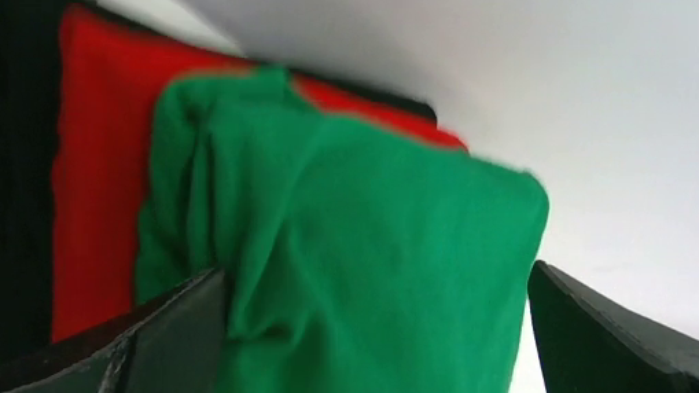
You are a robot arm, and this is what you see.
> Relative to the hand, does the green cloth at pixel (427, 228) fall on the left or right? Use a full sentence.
For alignment with the green cloth, the direction of travel is right.
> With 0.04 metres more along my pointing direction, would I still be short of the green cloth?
yes
